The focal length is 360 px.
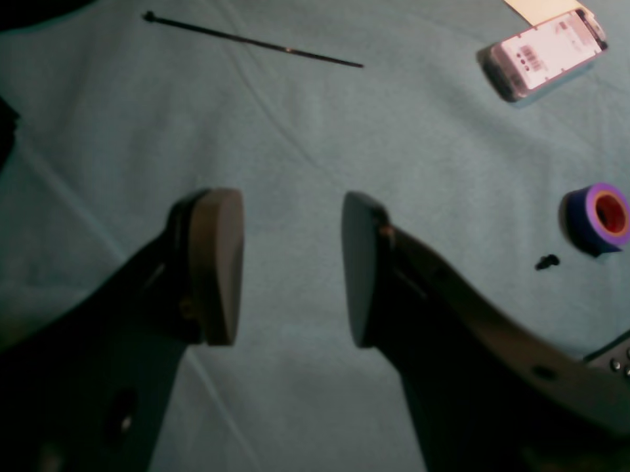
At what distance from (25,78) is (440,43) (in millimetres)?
290

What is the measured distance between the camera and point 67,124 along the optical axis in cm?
18.8

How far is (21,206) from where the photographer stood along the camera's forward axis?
0.17 meters

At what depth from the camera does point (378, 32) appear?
27.7 centimetres

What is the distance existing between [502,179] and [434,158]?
6.1 centimetres

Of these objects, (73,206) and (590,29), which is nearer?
(73,206)

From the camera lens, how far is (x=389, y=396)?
0.22 meters

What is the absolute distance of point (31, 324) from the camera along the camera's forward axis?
0.16 metres

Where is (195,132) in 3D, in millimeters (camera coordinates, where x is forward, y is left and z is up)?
(213, 73, 63)

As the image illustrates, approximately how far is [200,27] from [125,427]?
240mm

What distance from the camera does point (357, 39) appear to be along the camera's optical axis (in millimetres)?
270

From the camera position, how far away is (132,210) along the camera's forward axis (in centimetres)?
19.1

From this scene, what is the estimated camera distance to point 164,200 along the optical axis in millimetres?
198

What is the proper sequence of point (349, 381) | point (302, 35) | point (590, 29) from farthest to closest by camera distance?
point (590, 29) → point (302, 35) → point (349, 381)

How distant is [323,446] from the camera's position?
202mm

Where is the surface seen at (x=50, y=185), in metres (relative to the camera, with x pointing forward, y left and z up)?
(0.179, 0.139, 0.027)

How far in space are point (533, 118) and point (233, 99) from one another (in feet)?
0.82

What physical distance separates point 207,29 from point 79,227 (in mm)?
150

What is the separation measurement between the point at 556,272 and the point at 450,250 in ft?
0.31

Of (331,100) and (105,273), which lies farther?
(331,100)

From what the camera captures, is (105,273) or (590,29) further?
(590,29)

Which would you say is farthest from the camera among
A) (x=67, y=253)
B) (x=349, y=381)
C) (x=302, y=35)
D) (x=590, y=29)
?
(x=590, y=29)

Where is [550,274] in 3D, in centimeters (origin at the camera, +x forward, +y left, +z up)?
(28.4, -17.7, -2.9)
